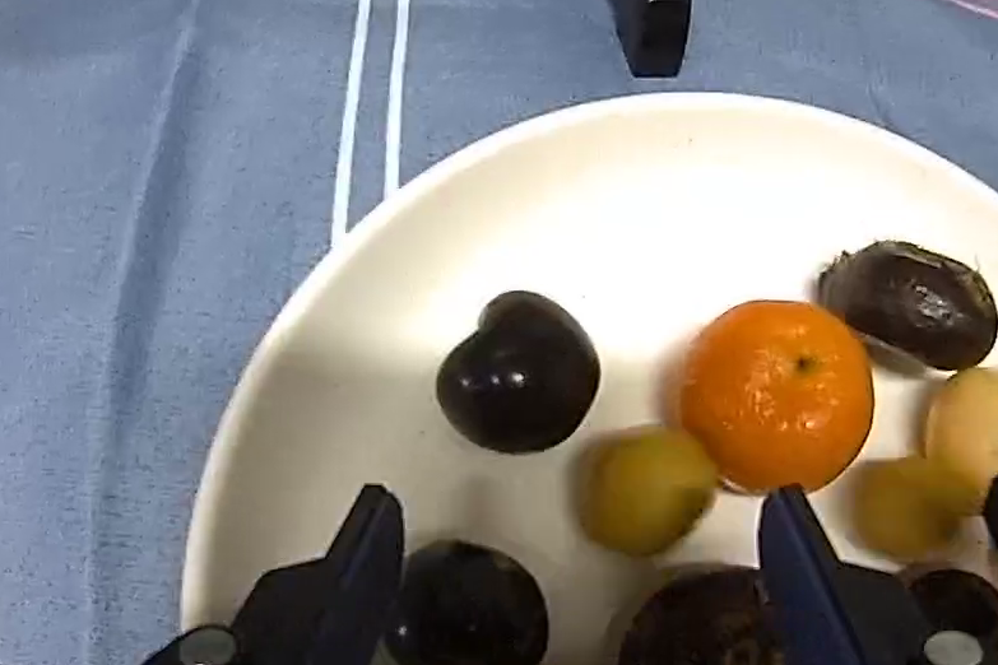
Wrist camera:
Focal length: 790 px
Operator: Is the small yellow fruit at (654, 480) narrow enough for a 1.8 inches grip?
A. Yes
B. No
Robot: A
Operator: Which way in the image, up or down, should the robot move the small yellow fruit at (654, 480) to put it at the round white ceramic plate at (660, 210)?
A. up
B. down
Robot: A
Operator: Would moving the round white ceramic plate at (660, 210) left or right bring it to the horizontal centre of the image?
A. left
B. right
Robot: A
Operator: Which side of the image should the small yellow fruit at (654, 480) move toward to become horizontally centred?
A. left
B. right
Robot: A
